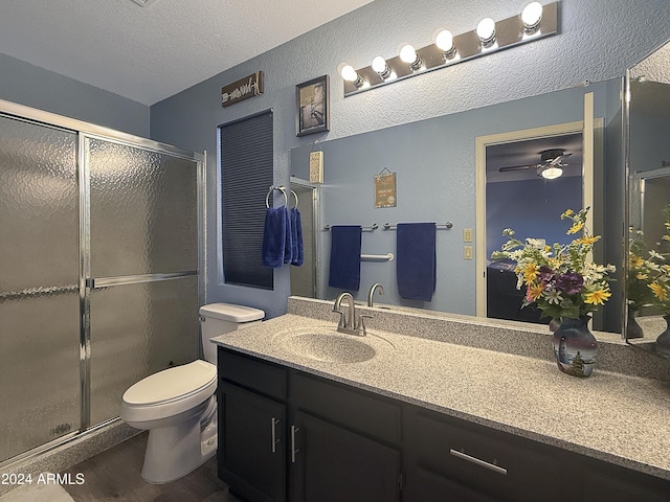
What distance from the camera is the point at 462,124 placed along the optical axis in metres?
1.35

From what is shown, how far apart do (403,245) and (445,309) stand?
351 mm

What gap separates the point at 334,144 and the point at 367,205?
40 centimetres

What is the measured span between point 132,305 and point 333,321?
1.38 meters

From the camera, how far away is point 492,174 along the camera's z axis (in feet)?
4.23

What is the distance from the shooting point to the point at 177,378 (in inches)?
67.7

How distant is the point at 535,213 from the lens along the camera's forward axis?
46.9 inches

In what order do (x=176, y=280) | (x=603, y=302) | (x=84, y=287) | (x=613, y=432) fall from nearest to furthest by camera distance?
1. (x=613, y=432)
2. (x=603, y=302)
3. (x=84, y=287)
4. (x=176, y=280)

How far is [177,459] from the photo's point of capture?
166 centimetres

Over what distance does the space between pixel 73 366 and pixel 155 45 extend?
1.97 m

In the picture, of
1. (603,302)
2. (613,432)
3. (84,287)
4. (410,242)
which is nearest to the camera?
(613,432)

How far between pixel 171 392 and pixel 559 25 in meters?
2.31

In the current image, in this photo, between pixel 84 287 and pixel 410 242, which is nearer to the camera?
pixel 410 242

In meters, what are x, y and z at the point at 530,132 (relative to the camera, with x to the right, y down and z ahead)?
(0.77, -0.47, 1.22)

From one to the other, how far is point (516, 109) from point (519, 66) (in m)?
0.17

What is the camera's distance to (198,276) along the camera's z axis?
2430mm

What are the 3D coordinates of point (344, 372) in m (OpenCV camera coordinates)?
(0.03, 0.41, 1.06)

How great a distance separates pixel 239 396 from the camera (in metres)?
1.36

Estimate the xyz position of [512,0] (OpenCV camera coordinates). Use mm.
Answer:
(702, -991, 1233)

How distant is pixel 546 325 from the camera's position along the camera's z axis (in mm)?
1193

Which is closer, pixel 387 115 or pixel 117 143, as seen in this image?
pixel 387 115

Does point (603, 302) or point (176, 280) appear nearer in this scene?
point (603, 302)

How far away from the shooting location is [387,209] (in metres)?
1.56
